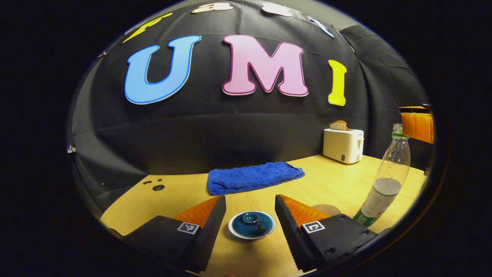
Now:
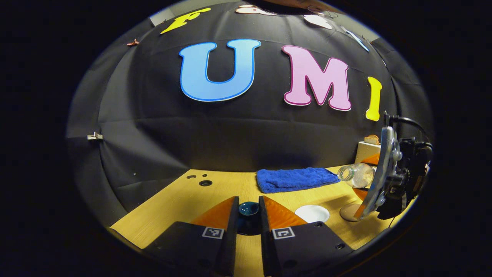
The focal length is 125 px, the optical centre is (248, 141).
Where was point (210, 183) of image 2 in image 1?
[163, 187]
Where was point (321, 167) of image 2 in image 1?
[281, 162]
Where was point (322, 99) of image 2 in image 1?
[270, 86]
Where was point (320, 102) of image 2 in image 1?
[268, 89]
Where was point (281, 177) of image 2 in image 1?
[233, 177]
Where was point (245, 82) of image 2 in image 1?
[180, 79]
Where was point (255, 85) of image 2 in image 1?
[191, 80]
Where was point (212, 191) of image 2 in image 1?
[162, 195]
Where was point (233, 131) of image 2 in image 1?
[174, 131]
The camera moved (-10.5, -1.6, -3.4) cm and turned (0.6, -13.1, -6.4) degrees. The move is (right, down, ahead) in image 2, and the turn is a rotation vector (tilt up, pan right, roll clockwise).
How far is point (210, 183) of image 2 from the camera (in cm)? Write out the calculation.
Match in image 1: (163, 187)
Lens distortion: too large to triangulate
Depth ≈ 45.0 cm
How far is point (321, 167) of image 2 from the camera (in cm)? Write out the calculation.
Match in image 1: (281, 162)
Lens distortion: too large to triangulate
Depth ≈ 52.1 cm
